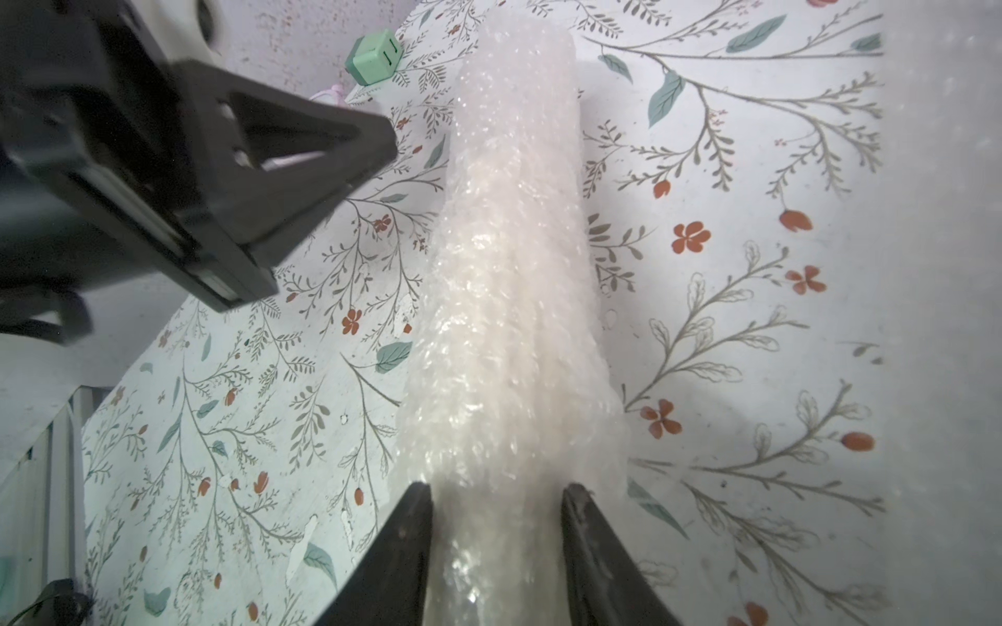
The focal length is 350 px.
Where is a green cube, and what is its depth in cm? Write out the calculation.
Location: (373, 57)
Edge pixels: (345, 68), (401, 48)
Apparent size = √((401 − 345)² + (68 − 48)²) = 59 px
Physical size ≈ 6.1 cm
Depth = focal length × physical size ÷ apparent size = 350 × 6.1 ÷ 59 = 36.2 cm
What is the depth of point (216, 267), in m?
0.137
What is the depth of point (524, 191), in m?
0.134
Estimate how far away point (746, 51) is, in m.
0.193
